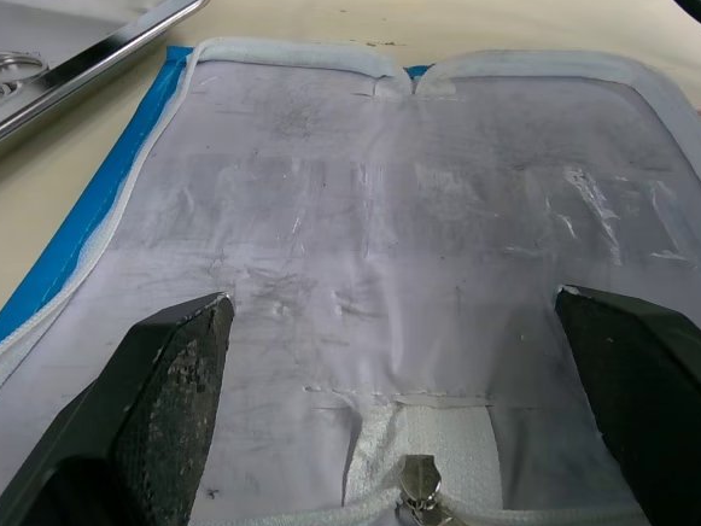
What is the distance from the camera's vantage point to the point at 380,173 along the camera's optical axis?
0.451ft

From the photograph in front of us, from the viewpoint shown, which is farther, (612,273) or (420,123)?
(420,123)

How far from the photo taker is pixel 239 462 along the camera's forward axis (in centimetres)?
8.9

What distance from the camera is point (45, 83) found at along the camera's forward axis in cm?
14.7

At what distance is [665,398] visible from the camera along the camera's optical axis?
65 mm

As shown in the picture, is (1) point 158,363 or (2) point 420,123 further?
(2) point 420,123

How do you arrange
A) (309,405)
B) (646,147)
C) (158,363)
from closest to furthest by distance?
(158,363), (309,405), (646,147)

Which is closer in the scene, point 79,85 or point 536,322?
point 536,322

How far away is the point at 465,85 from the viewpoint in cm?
17.1

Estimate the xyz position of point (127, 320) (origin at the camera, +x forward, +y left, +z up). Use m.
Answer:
(0.105, 0.049, -0.013)

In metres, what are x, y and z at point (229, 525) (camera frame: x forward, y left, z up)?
(0.081, 0.021, -0.045)

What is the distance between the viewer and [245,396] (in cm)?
9.6

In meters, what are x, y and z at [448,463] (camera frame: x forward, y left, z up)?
(0.088, -0.018, -0.037)

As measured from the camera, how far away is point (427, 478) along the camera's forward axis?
8.3cm

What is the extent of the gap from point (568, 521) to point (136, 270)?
0.334 ft

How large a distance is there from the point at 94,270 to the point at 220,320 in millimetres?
43

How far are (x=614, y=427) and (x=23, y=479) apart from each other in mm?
82

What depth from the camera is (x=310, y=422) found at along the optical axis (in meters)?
0.092

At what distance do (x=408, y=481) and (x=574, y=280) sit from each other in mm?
62

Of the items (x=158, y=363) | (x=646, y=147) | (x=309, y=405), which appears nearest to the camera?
(x=158, y=363)

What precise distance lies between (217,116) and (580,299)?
0.125 metres

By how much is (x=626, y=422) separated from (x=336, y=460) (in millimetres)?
49

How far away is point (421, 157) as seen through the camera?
14.3 centimetres
